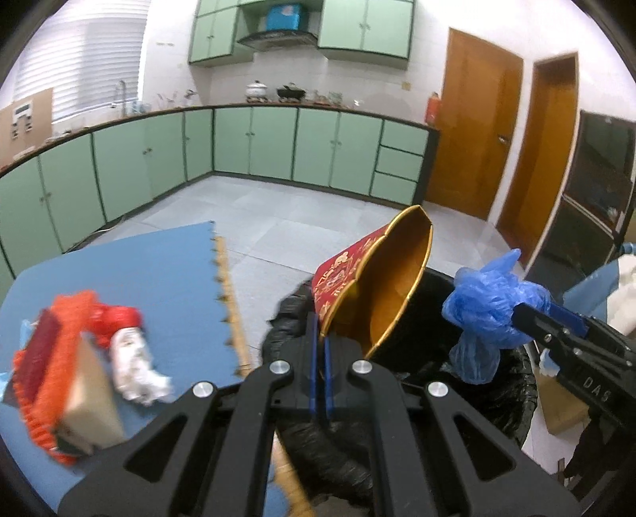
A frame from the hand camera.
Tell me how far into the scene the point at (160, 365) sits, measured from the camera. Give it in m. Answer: approximately 0.192 meters
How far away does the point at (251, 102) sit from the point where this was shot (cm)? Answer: approximately 196.3 centimeters
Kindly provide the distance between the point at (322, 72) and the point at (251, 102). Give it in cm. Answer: approximately 80.8 centimeters
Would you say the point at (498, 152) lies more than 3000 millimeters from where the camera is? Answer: no
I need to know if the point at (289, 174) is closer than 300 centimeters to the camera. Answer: yes
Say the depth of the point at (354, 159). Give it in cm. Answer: approximately 192.0 centimeters
